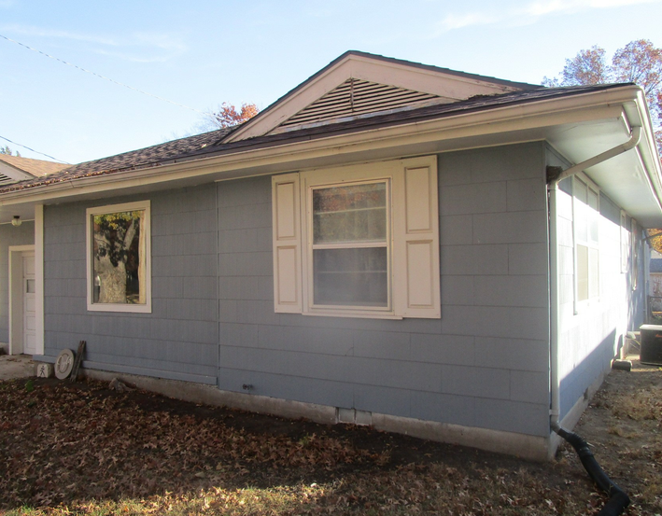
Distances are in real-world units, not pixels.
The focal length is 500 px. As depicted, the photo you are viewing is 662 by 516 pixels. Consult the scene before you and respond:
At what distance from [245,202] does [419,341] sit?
2.67 metres

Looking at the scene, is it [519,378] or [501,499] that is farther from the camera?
[519,378]

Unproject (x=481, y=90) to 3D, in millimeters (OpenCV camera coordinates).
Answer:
(1426, -1597, 4900)

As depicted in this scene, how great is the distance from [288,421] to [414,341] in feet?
5.65

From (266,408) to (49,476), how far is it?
2.33 meters

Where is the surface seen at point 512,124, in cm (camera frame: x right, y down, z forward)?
(145, -107, 414)

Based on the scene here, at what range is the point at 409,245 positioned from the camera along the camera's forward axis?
4.95 metres

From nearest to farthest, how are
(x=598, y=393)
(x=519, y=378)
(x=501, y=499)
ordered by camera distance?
(x=501, y=499), (x=519, y=378), (x=598, y=393)

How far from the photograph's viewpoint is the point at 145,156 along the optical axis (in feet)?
25.6

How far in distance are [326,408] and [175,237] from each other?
10.4 ft

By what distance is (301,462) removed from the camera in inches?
171

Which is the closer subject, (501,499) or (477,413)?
(501,499)

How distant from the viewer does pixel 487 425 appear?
14.9ft

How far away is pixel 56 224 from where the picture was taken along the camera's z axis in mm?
8230

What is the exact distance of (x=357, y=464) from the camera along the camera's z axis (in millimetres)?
4296

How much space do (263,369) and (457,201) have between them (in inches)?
115

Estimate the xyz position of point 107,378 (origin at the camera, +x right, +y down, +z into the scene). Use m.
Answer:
(-3.37, 1.82, 7.39)

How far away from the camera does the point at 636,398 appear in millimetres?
6523

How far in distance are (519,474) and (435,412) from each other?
3.17 ft

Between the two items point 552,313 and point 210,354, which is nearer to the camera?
point 552,313

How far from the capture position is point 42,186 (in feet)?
23.9

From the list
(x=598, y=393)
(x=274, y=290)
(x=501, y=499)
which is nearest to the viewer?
(x=501, y=499)

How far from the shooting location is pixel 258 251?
591 cm
